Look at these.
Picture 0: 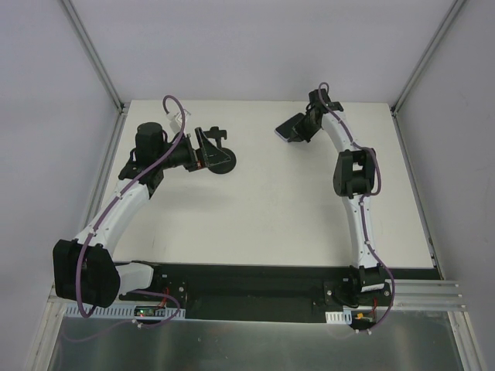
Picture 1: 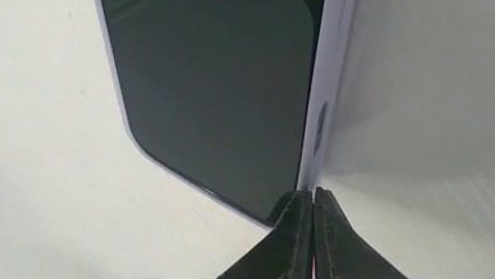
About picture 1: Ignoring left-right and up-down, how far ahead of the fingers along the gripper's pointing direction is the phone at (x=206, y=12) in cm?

Approximately 3.0 centimetres.

